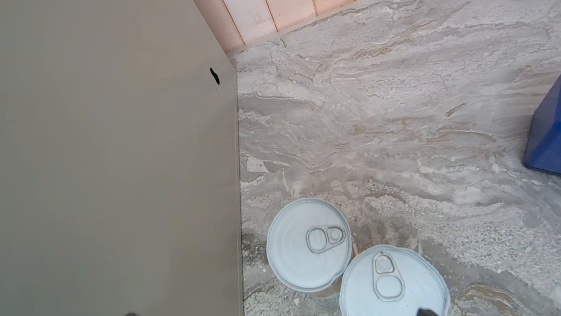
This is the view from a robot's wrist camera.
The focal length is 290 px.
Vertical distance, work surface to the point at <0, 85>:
0.253 metres.
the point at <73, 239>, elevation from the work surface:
0.201 metres.
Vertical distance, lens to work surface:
0.301 metres.
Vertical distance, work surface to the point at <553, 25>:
0.000 metres.
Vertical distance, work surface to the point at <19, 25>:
0.257 metres.
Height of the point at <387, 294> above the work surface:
0.060 metres.
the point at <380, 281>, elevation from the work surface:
0.061 metres.
